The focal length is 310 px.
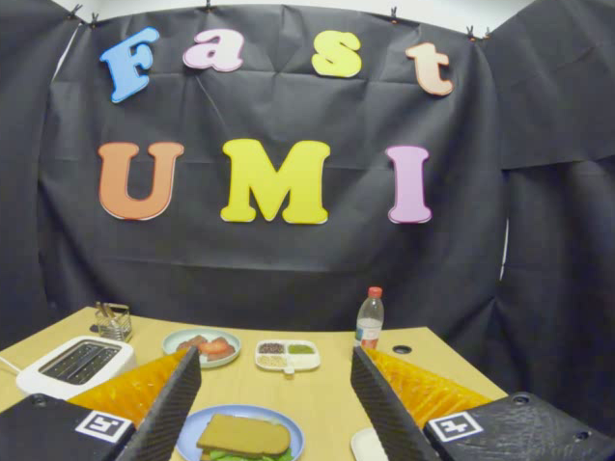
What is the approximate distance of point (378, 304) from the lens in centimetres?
69.5

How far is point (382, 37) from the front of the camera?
3.277 ft

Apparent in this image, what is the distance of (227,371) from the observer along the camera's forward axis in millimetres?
634

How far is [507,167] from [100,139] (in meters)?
1.539

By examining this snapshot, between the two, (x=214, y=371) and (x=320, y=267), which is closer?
(x=214, y=371)

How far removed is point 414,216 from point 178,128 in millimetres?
907

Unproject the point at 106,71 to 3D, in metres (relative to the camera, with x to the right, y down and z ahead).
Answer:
(-0.810, -0.738, 0.901)

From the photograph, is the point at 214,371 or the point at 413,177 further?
the point at 413,177

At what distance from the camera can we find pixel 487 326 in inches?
41.62

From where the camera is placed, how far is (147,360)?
612 millimetres

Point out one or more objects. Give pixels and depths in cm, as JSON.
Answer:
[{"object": "bottle", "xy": [370, 318], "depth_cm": 69.2}, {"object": "toaster", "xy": [74, 365], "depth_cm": 31.0}, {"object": "blue plate", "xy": [287, 431], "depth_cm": 40.0}]

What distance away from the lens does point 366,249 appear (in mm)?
1055

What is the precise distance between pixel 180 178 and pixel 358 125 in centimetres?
65.7

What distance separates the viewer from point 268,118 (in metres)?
0.996

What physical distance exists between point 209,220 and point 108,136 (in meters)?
0.546

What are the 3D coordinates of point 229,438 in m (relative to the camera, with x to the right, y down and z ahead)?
(-0.113, 0.375, 0.363)

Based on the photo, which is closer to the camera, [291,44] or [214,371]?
[214,371]

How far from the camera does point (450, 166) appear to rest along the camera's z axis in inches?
41.09
